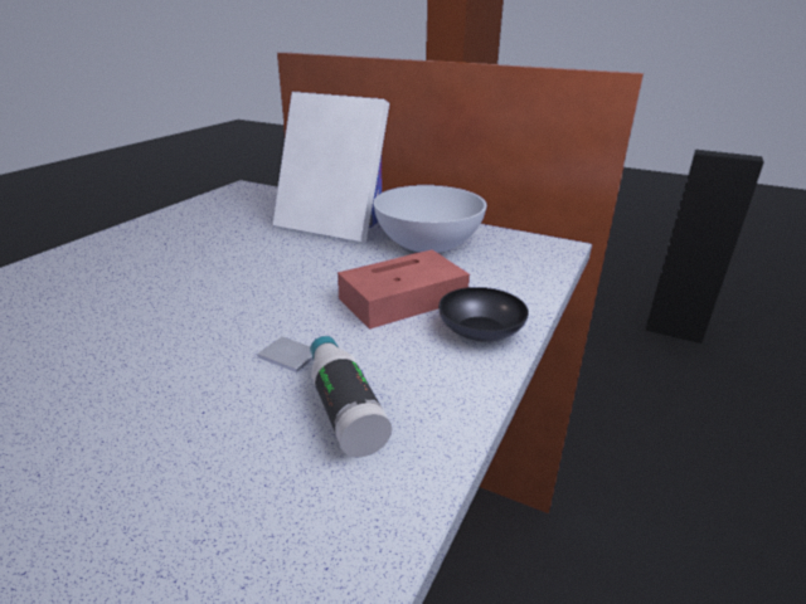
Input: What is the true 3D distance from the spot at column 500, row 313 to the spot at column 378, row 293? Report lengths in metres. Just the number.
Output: 0.158
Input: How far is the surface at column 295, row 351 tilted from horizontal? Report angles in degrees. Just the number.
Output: 0
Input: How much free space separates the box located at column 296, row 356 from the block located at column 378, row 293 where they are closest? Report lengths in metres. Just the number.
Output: 0.076
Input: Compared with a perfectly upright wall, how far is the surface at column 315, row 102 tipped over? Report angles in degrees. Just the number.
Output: 24
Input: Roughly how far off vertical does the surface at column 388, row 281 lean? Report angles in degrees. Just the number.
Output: 89
